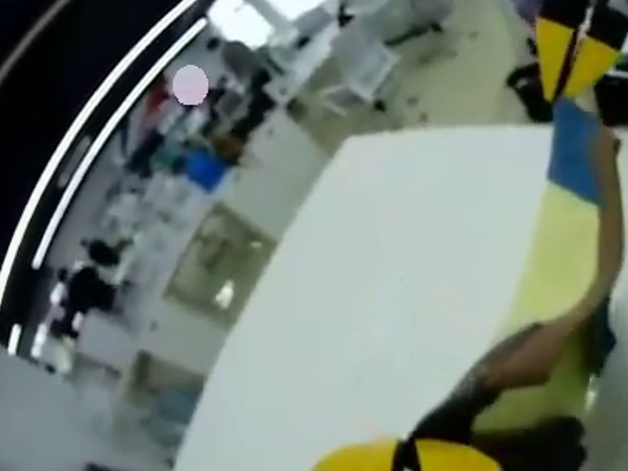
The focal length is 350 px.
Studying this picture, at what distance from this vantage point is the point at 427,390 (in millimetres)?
582

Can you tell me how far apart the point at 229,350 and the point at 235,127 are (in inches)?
73.25

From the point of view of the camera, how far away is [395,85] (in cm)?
319.9

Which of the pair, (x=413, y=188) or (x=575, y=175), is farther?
(x=413, y=188)

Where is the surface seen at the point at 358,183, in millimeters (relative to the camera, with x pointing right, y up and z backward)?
(140, 167, -1132)

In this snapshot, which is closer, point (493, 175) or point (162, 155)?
point (493, 175)

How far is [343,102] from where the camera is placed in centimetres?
238.9

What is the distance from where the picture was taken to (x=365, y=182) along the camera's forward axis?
3.634ft

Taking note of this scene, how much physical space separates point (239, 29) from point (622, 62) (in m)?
6.231

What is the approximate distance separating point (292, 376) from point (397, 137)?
81.6 cm

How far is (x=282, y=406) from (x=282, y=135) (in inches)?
83.64

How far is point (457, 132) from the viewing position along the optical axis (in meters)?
0.933

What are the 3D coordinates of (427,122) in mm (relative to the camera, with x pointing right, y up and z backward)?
(795, 865, -2455)

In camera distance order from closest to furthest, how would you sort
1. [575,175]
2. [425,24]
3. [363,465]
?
[363,465] → [575,175] → [425,24]

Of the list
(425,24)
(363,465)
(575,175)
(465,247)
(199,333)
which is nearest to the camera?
(363,465)

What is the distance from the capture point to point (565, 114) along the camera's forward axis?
0.147 metres

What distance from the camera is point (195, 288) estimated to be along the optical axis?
4050 millimetres

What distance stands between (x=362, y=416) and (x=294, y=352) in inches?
12.14

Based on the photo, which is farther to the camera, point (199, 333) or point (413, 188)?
point (199, 333)

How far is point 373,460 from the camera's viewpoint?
8.3 cm

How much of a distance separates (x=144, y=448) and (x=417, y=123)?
11.034ft

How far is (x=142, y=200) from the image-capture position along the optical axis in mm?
5552

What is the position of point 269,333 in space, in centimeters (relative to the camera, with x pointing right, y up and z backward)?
(-14.4, -29.1, -104.7)
